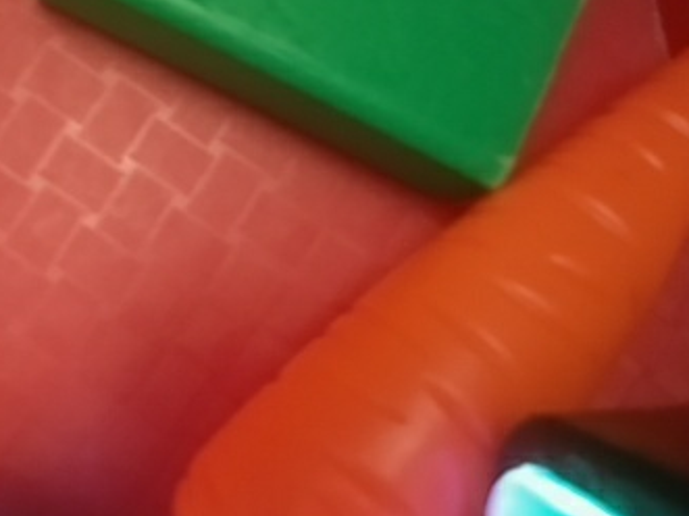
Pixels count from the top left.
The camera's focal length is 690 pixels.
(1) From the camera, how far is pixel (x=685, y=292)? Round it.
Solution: 5 in.
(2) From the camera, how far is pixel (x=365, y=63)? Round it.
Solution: 4 in.
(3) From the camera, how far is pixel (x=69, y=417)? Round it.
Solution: 4 in.
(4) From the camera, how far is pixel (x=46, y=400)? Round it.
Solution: 4 in.
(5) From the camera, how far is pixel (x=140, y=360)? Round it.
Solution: 5 in.
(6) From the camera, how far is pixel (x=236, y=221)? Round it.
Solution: 5 in.
